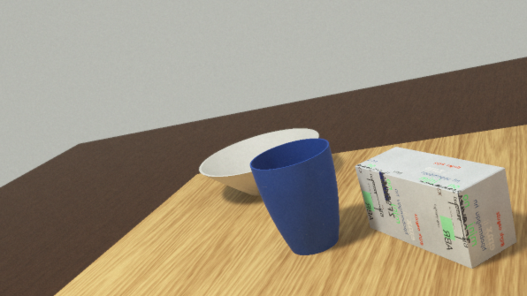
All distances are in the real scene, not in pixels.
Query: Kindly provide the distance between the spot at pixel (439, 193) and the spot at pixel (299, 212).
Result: 5.5 inches.
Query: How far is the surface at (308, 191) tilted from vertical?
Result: 5°.
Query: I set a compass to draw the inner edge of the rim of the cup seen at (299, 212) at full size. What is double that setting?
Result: 3.1 inches.
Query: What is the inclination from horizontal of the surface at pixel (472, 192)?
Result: 90°.
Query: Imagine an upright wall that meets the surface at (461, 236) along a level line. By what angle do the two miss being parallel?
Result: 1°.
